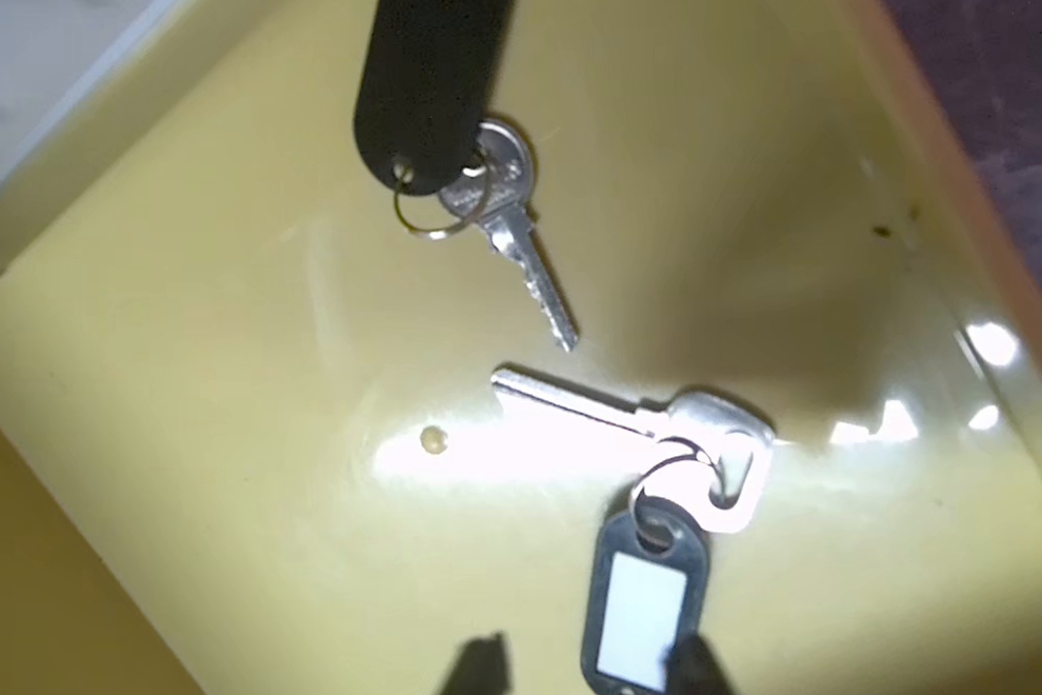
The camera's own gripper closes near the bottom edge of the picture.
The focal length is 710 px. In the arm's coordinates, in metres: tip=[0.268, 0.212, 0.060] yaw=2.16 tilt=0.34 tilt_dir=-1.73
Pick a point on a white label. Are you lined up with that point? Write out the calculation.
White label: pixel (646, 591)
Where the gripper would land: (641, 488)
Gap right in the picture ≈ 0.001 m
Gap up in the picture ≈ -0.021 m
Picture right, in the arm's axes = (cos(yaw), sin(yaw)) = (cos(2.16), sin(2.16)) = (-0.556, 0.831)
Picture up, in the arm's axes = (-sin(yaw), cos(yaw)) = (-0.831, -0.556)
Move = gap right · picture right + gap up · picture up = 0.001 · (-0.556, 0.831) + (-0.021) · (-0.831, -0.556) = (0.017, 0.013) m
Goal = tip + move = (0.268, 0.212) + (0.017, 0.013) = (0.285, 0.225) m
Length of the move = √(0.017² + 0.013²) = 0.021 m
Lined up (within 0.02 m)? 0.021 ≥ 0.02, so no
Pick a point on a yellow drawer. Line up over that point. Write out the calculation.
Yellow drawer: pixel (169, 516)
Where the gripper would land: (641, 488)
Gap right in the picture ≈ -0.110 m
Gap up in the picture ≈ -0.018 m
Picture right, in the arm's axes = (cos(yaw), sin(yaw)) = (cos(2.16), sin(2.16)) = (-0.556, 0.831)
Picture up, in the arm's axes = (-sin(yaw), cos(yaw)) = (-0.831, -0.556)
Move = gap right · picture right + gap up · picture up = -0.110 · (-0.556, 0.831) + (-0.018) · (-0.831, -0.556) = (0.076, -0.081) m
Goal = tip + move = (0.268, 0.212) + (0.076, -0.081) = (0.344, 0.131) m
Length of the move = √(0.076² + (-0.081)²) = 0.111 m
Lined up already (within 0.02 m)? 0.111 ≥ 0.02, so no
